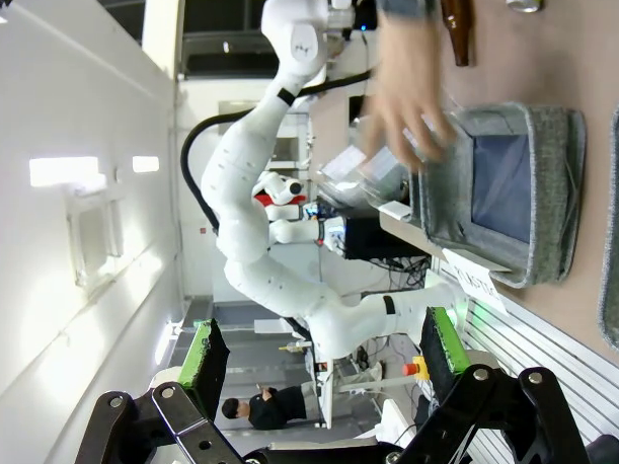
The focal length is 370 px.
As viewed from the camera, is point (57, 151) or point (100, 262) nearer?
point (57, 151)

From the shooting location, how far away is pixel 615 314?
25.7 cm

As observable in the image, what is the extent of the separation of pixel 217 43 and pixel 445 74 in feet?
17.098

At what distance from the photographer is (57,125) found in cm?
212.0

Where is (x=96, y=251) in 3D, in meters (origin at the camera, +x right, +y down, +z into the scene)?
(-1.782, 0.162, 2.727)

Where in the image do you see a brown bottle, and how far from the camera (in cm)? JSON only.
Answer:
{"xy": [454, 21], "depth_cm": 52.9}

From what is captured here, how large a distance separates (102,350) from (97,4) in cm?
300.9

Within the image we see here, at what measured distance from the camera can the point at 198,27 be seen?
15.532 feet

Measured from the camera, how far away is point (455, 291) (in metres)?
0.904

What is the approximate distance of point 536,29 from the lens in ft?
1.270

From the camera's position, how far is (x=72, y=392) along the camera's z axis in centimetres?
200.5

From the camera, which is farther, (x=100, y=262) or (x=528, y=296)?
(x=100, y=262)

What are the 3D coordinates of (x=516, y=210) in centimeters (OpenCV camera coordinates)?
(30.1, -3.2, 47.8)

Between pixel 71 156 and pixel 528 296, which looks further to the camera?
pixel 71 156

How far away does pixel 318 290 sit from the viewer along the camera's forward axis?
0.880m

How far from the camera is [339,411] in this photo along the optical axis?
348.2 centimetres

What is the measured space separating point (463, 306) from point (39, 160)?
246.0 cm

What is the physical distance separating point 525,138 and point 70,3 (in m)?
3.087
